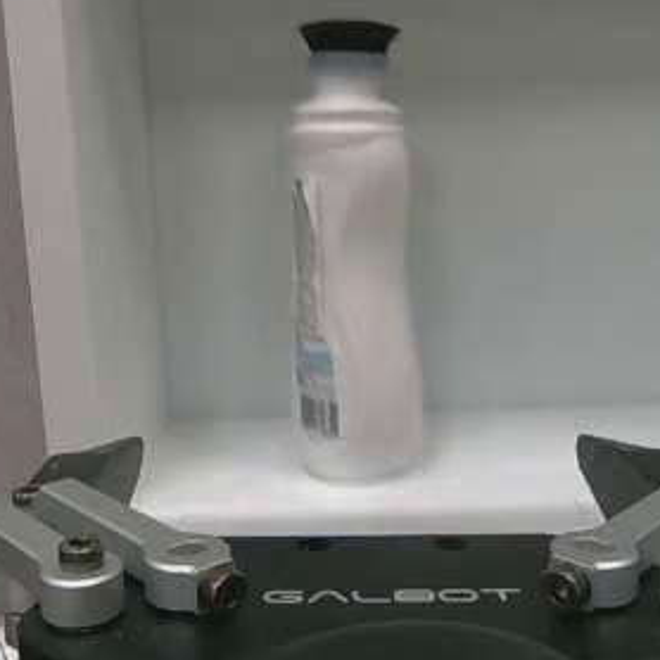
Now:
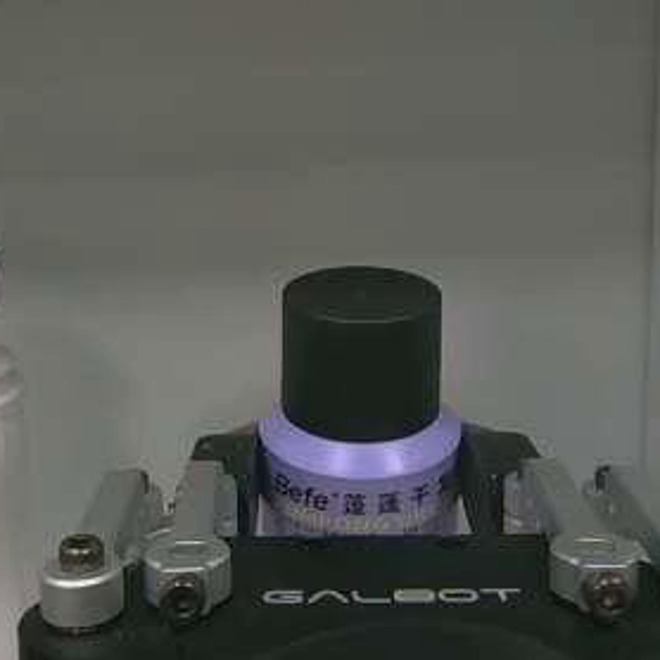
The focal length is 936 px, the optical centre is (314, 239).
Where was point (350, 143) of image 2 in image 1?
out of view
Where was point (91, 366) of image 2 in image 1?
[413, 165]
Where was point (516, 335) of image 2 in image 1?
out of view
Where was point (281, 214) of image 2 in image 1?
[563, 45]
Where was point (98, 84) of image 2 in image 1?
out of view
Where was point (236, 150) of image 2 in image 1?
out of view
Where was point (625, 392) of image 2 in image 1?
out of view
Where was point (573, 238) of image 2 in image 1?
out of view
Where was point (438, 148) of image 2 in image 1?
out of view
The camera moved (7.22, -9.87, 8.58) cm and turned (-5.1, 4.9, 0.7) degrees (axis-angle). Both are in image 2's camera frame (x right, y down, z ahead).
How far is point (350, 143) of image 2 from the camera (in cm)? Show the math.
In image 1: out of view, so can't triangulate
Depth ≈ 26.2 cm
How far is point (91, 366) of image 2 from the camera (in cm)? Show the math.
In image 1: (413, 165)
Lens distortion: small
With the camera's turn undone = (413, 165) rotated by (5.1, -4.9, -0.7) degrees = (332, 80)
Disparity in y = 80 - 366 = -286 px
Pixels from centre = 80 - 239 = -159 px
Depth = (focal length * move down - pixels from centre * move ahead) / disparity = (936 * (-9.87) - (-159) * 8.58) / (-286) = (-9238.32 - (-1364.22)) / (-286) = -7874.1 / (-286) = 27.5 cm
